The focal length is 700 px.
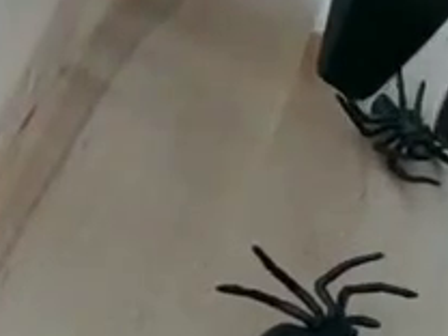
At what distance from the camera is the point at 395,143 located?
15.6cm

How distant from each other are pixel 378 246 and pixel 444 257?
0.59 inches

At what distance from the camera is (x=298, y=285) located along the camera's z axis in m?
0.124

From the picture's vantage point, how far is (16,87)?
13.4cm

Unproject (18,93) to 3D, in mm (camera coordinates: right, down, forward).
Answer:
(-38, -13, 133)

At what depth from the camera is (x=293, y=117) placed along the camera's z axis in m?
0.153

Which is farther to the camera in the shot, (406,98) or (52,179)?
(406,98)

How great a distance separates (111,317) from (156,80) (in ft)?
0.185

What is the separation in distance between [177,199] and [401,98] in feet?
0.219

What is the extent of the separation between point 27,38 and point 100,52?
0.014 m

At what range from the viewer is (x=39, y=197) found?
0.392 feet

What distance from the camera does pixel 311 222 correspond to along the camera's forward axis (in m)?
0.134

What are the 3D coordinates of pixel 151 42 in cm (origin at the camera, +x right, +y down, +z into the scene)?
(-1.5, -2.6, 15.4)

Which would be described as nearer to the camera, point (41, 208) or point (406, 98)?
point (41, 208)

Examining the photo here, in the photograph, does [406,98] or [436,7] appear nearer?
[436,7]

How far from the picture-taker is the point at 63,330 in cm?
10.5

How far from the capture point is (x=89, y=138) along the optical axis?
0.131m

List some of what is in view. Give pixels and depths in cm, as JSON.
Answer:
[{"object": "small black plastic spider", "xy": [324, 300], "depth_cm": 12.3}]
